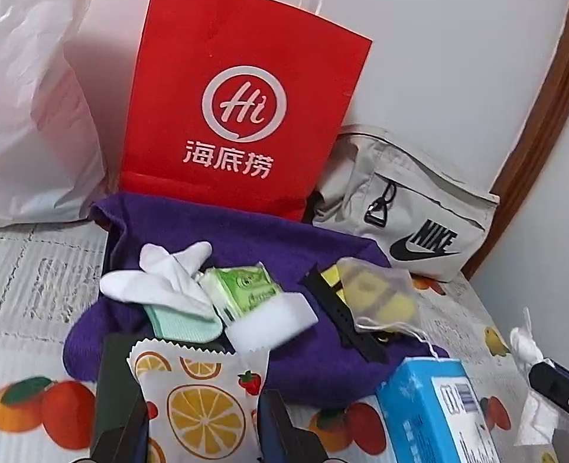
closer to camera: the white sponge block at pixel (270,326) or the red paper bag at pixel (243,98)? The white sponge block.
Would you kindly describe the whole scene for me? A table with a fruit-patterned cover holds a purple cloth with several small items on it, including a white glove-like item, a green packet and a white block. Behind the cloth stand a red bag with white lettering and a light grey Nike pouch, with a pale plastic bag on the left. In the foreground there are a blue box and a packet with a citrus print.
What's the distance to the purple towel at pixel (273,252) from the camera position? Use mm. Roughly 428 mm.
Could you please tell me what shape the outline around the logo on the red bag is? A circle
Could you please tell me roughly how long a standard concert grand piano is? A standard concert grand piano is about 2.7 metres long.
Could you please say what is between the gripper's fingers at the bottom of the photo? A packet printed with orange slices
